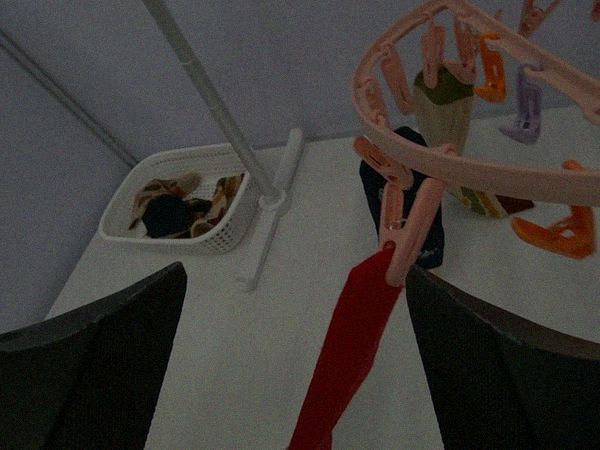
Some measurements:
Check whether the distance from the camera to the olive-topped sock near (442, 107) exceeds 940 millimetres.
No

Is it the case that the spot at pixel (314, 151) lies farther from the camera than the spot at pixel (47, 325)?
Yes

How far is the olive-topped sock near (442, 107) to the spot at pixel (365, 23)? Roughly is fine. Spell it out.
Two hundred eighty-eight millimetres

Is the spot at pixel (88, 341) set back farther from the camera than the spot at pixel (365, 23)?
No

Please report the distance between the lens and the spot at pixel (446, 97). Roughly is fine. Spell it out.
Three hundred seventy-eight millimetres

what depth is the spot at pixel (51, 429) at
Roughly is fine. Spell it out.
Seventy-two millimetres

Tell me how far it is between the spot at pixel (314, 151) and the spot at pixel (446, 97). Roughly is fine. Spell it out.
Four hundred eight millimetres

